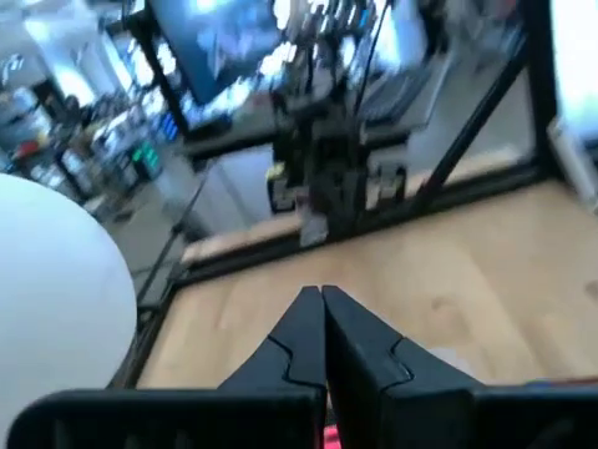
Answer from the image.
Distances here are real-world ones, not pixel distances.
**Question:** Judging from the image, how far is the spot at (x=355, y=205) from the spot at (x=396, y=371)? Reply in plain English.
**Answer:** My estimate is 17.3 in.

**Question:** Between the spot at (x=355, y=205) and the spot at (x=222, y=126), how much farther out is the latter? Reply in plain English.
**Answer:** The spot at (x=222, y=126) is farther by 29.4 in.

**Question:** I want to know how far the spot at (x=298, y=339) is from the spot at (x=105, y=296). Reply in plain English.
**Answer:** Around 7.8 in.

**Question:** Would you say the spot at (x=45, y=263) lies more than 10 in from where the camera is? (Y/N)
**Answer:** N

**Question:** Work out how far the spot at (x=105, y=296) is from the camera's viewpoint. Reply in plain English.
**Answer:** Estimated at 9.2 in.

